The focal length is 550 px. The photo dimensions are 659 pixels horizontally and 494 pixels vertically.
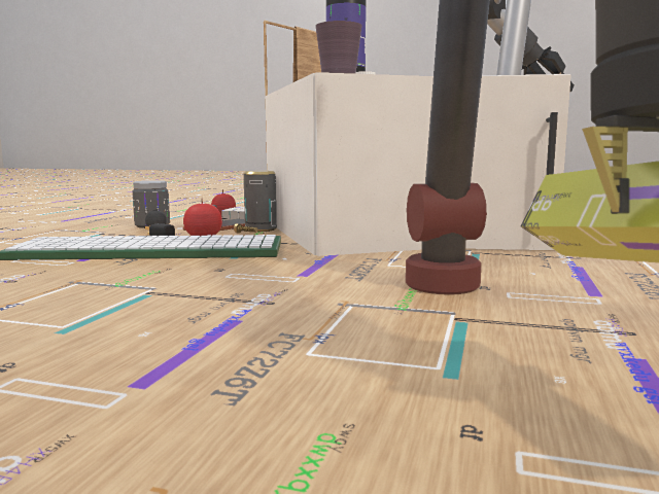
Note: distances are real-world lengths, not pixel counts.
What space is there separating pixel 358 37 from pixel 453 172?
1.333ft

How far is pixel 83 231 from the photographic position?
3.774 ft

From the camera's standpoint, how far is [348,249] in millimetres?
896

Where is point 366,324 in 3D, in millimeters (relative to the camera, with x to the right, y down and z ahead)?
(36, 77, 546)

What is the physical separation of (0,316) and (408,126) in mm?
624

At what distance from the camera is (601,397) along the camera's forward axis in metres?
0.387

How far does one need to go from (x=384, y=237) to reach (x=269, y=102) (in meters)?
0.459

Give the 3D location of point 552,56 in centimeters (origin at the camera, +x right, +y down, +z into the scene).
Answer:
(52.5, -45.0, 130.0)

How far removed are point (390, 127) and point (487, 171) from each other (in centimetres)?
17.4

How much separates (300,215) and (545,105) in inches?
17.21

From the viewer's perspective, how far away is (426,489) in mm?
285

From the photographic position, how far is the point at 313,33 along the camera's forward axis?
59.24 inches

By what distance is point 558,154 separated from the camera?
88.1cm

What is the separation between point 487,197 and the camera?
0.907 metres

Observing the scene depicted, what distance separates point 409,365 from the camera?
1.458 feet

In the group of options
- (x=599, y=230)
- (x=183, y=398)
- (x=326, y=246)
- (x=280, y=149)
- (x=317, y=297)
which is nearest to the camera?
(x=599, y=230)

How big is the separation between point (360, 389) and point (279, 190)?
30.41 inches

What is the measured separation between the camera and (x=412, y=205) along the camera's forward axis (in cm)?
68.2

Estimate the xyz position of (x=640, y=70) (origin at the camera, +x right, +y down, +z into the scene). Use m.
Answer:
(0.167, -0.095, 0.296)

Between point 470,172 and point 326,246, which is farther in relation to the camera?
point 326,246

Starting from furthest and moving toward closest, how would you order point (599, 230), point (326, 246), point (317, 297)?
point (326, 246)
point (317, 297)
point (599, 230)

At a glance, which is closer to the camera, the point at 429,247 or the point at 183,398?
the point at 183,398
